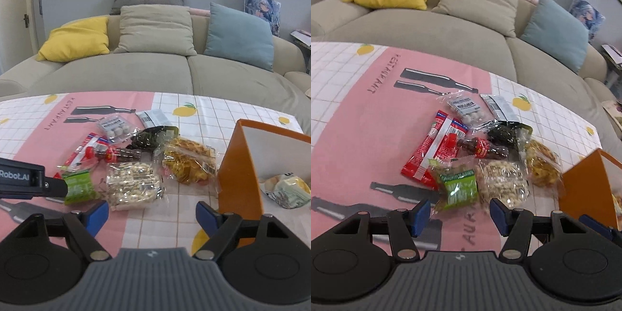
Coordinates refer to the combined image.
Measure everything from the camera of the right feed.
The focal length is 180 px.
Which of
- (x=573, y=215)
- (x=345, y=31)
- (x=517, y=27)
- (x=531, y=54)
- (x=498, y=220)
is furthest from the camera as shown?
(x=517, y=27)

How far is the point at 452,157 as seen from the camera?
9.94 inches

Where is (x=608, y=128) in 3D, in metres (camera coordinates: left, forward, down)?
(-0.729, 0.694, -0.144)

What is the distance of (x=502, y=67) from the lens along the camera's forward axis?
0.527 metres

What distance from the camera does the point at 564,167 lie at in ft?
1.172

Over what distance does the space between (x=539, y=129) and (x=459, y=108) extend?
20.7 cm

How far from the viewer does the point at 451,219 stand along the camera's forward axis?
0.217 m

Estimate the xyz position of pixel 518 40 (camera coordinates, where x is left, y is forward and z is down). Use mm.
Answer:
(-284, 786, -620)

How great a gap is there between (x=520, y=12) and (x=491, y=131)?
0.992m

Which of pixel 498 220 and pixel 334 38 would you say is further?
pixel 334 38

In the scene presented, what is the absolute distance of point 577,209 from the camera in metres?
0.248

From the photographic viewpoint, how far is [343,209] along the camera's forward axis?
17.1 cm

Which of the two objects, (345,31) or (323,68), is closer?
(323,68)

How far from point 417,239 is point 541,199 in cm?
21.3

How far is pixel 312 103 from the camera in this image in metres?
0.224

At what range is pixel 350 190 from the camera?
0.187 metres

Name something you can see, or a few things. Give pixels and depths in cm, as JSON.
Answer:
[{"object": "yellow chip bag", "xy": [543, 165], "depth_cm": 28.1}, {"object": "red packet", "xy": [435, 148], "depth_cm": 25.4}, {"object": "small cola-bottle candy", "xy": [481, 148], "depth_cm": 26.1}, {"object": "green packet", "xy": [459, 190], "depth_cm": 20.1}]

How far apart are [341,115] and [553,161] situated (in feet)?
1.235
